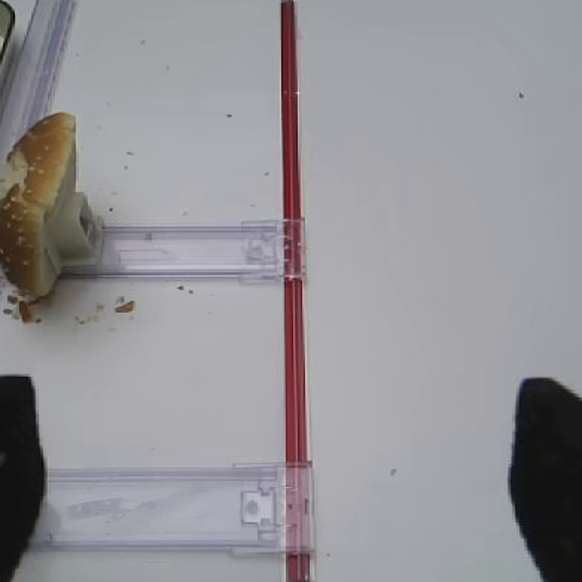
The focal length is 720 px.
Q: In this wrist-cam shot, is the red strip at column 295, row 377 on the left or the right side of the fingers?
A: right
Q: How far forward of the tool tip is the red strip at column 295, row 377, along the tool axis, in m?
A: 0.212
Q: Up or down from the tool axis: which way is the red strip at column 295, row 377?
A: down
